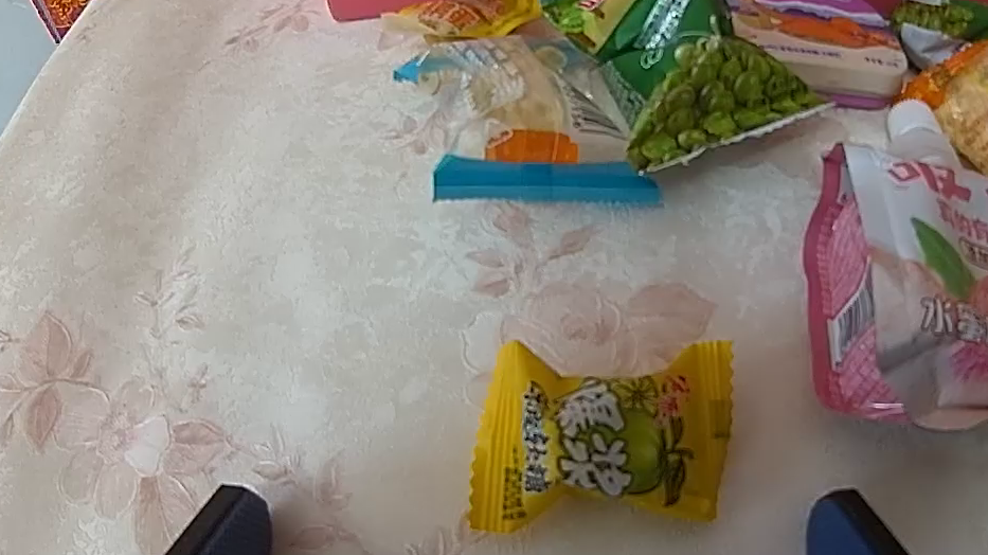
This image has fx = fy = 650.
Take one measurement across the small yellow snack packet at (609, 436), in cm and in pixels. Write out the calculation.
Actual size: about 4.5 cm
Edge pixels: (478, 436), (729, 436)
Size in the image = 729 - 478 = 251 px
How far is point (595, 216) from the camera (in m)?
0.148
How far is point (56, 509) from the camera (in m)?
0.111
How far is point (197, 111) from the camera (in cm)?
17.0
